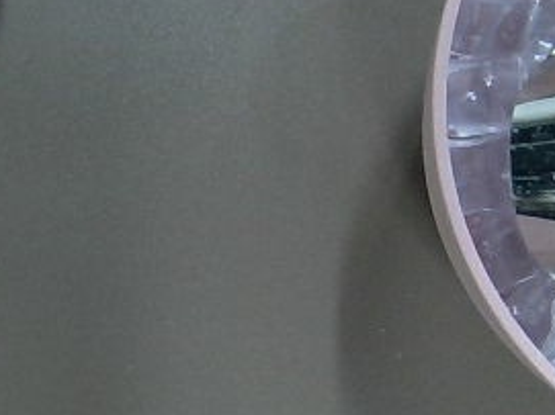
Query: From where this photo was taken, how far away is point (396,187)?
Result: around 0.351m
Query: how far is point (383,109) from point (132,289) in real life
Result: around 0.112m
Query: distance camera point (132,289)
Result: around 0.335m
